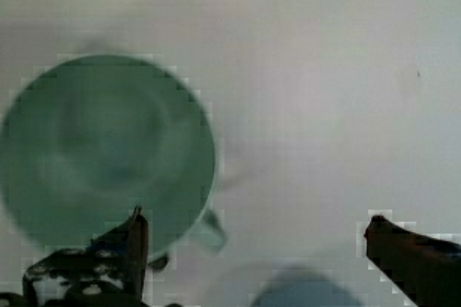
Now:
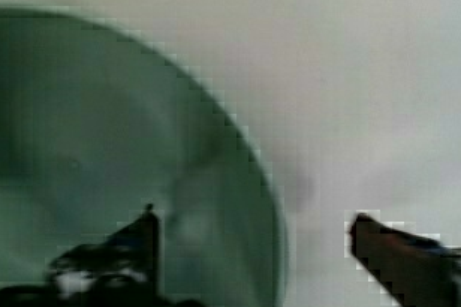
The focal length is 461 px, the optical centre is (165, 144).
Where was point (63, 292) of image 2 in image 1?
on the gripper
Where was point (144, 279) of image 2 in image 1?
on the gripper
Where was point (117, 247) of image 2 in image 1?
on the gripper
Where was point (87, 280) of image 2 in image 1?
on the gripper
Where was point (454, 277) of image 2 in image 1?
on the gripper
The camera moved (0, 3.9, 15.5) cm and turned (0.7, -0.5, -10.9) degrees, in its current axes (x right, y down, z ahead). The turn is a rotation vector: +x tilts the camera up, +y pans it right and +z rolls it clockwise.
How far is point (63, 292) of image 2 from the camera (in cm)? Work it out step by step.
Match in image 1: it moves with the camera, so can't triangulate
Depth by eye ≈ 10.7 cm
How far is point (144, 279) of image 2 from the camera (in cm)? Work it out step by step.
Match in image 1: it moves with the camera, so can't triangulate
Depth by eye ≈ 11.4 cm
